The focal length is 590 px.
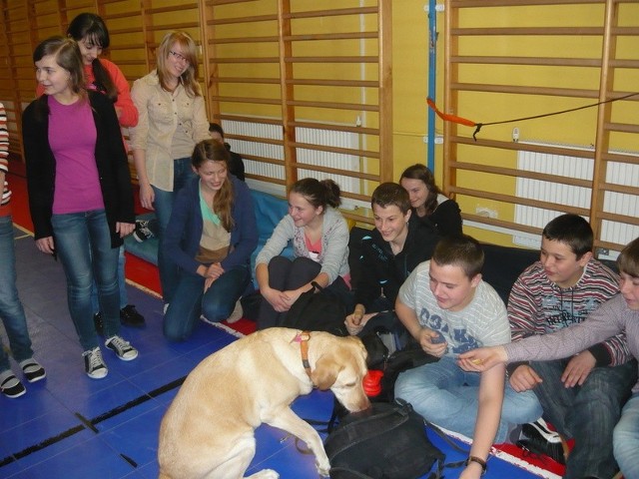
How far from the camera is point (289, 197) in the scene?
3.53 metres

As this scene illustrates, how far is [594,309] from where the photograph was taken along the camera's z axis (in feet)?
8.89

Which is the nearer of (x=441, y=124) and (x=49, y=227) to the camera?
(x=49, y=227)

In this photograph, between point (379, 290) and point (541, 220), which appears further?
point (541, 220)

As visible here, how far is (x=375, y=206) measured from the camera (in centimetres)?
316

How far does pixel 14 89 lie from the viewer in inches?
379

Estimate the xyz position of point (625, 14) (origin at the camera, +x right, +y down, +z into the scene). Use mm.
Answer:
(1786, -1314, 3447)

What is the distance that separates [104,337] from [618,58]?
3640 mm

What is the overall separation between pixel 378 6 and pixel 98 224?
2.54 m

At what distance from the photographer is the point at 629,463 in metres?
2.13

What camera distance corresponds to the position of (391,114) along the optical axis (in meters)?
4.66

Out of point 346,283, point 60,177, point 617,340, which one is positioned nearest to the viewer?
point 617,340

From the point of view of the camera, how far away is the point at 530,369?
2.65 metres

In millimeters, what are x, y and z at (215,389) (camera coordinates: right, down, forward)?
(-396, 570, 2240)

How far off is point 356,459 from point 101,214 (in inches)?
75.0

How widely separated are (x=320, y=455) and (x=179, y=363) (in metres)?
1.39

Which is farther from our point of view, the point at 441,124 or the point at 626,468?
the point at 441,124

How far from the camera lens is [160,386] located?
3277 mm

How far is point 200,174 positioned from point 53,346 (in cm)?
146

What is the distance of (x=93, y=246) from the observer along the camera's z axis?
335 centimetres

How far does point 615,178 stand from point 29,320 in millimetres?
4025

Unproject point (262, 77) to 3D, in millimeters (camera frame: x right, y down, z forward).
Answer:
(-568, -1605, 5844)

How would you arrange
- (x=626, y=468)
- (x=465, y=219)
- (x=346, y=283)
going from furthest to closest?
(x=465, y=219) > (x=346, y=283) > (x=626, y=468)
